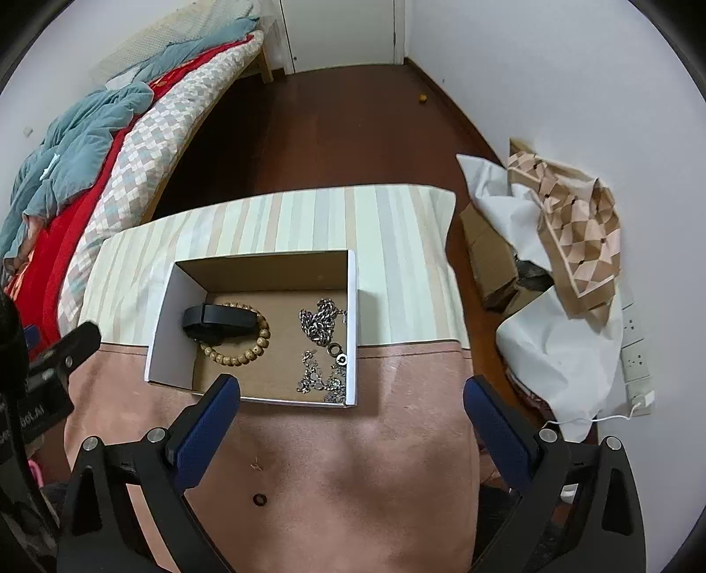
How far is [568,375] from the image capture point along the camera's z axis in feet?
1.44

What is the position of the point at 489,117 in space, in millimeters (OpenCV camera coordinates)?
(581, -770, 846)

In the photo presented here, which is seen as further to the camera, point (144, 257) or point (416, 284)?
point (144, 257)

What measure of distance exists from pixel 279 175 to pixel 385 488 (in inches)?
43.24

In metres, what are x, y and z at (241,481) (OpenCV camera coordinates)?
(-0.107, 0.177, 0.206)

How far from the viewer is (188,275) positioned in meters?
0.25

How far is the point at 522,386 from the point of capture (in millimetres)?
531

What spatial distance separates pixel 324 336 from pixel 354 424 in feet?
0.29

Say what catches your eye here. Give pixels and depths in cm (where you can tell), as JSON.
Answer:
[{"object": "wooden bead bracelet", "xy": [254, 351]}, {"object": "black wristband", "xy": [221, 324], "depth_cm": 22.9}, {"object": "pink cloth", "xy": [353, 462], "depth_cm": 21.3}, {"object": "striped cloth", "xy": [309, 216], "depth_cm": 32.3}, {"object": "small dark ring", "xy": [259, 500]}, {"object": "cardboard box", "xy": [167, 309], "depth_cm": 21.4}]

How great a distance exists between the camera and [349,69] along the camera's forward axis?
1.50 m

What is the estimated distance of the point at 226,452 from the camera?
219 millimetres

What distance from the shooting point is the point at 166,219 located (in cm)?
35.1

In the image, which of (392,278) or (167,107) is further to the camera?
(167,107)

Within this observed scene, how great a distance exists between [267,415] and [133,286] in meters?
0.28

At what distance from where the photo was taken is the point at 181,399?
241 mm

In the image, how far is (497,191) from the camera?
0.64m

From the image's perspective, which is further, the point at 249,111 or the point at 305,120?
the point at 249,111

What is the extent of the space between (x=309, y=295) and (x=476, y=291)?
62.3 cm
